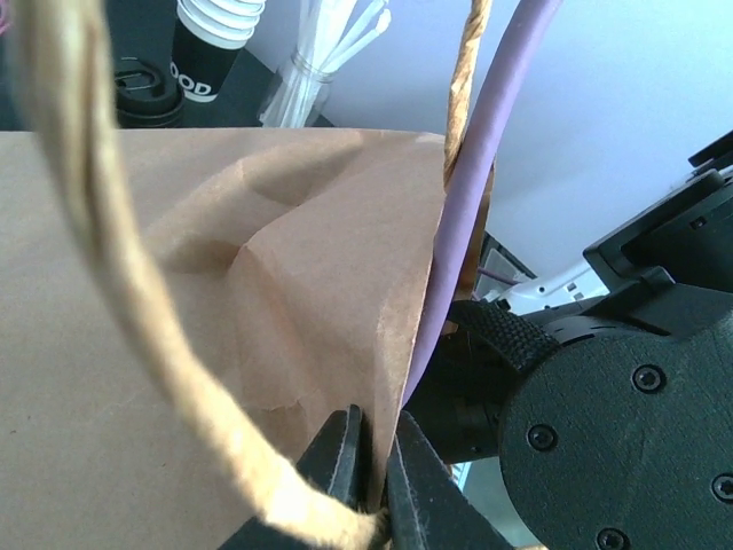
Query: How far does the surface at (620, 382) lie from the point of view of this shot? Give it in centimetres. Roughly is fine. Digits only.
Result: 10
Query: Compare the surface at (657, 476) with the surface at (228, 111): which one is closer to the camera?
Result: surface at (657, 476)
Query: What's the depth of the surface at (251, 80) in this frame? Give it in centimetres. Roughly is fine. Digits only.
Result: 66
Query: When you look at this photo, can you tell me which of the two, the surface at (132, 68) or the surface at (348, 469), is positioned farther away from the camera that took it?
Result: surface at (132, 68)
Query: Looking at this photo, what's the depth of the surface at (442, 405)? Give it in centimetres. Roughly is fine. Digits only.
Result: 18
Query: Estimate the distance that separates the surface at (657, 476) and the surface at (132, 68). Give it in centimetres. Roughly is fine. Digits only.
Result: 53
